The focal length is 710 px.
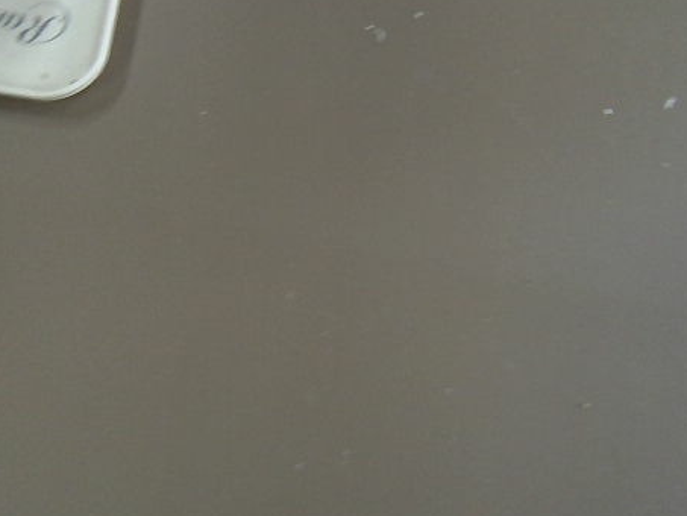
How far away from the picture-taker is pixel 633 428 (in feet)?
1.190

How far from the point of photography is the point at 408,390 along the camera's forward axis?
365mm

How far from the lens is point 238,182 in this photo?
0.382 metres

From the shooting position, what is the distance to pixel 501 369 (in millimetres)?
367

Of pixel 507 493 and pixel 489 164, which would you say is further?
pixel 489 164

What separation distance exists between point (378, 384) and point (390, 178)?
11.0 cm

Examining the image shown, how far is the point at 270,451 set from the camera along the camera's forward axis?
0.359m

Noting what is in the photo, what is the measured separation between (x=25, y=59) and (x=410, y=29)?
215mm

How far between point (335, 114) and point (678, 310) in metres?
0.210

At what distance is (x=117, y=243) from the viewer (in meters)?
0.375

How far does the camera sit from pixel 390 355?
0.367 m

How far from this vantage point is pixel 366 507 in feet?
1.165

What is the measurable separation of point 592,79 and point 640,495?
222 millimetres

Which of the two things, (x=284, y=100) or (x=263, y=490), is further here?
(x=284, y=100)

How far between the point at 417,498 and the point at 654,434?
4.92 inches

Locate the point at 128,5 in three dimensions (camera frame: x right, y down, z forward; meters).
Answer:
(-0.122, -0.144, 0.398)

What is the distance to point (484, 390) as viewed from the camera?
0.365 m

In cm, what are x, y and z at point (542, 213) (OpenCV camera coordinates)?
(10.7, -2.4, 38.1)

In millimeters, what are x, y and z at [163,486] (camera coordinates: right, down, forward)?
(-91, 115, 356)

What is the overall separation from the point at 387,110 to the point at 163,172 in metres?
0.128

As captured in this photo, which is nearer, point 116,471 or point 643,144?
point 116,471
